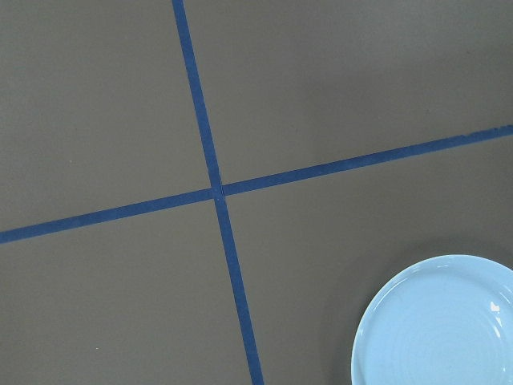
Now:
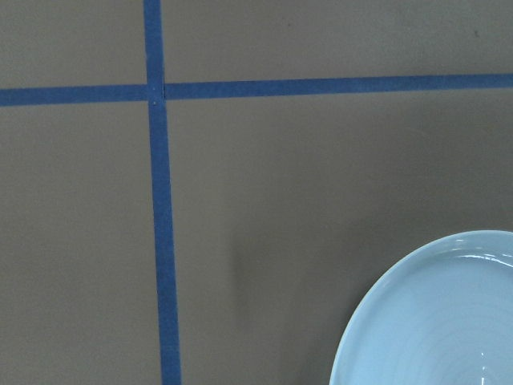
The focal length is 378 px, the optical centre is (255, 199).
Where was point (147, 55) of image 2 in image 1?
[208, 168]
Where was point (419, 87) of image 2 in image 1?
[390, 158]
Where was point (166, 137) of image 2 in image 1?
[228, 221]
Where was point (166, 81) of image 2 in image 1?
[223, 183]
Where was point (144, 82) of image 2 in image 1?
[209, 186]
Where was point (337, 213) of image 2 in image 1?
[344, 253]
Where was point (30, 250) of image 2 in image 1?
[159, 304]
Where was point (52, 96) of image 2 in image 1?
[155, 206]
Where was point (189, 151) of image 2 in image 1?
[244, 227]
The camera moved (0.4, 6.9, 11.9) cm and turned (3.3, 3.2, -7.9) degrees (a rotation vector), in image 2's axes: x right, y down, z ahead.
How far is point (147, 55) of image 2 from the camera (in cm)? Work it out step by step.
Same point in image 1: (208, 168)
Lens distortion: small
Without the rotation = (208, 168) rotated by (-3.3, -3.2, 7.9) degrees = (190, 182)
Disparity in y = 182 - 55 = 127 px
Pixels from centre = 182 - 199 = -17 px
Depth = (focal length * move down - pixels from centre * move ahead) / disparity = (378 * 6.9 - (-17) * 11.9) / 127 = (2608.2 - (-202.3)) / 127 = 2810.5 / 127 = 22.1 cm
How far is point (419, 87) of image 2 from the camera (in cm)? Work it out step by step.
Same point in image 1: (390, 158)
Lens distortion: small
Without the rotation = (390, 158) rotated by (-3.3, -3.2, 7.9) degrees = (369, 197)
Disparity in y = 197 - 87 = 110 px
Pixels from centre = 197 - 199 = -2 px
Depth = (focal length * move down - pixels from centre * move ahead) / disparity = (378 * 6.9 - (-2) * 11.9) / 110 = (2608.2 - (-23.8)) / 110 = 2632 / 110 = 23.9 cm
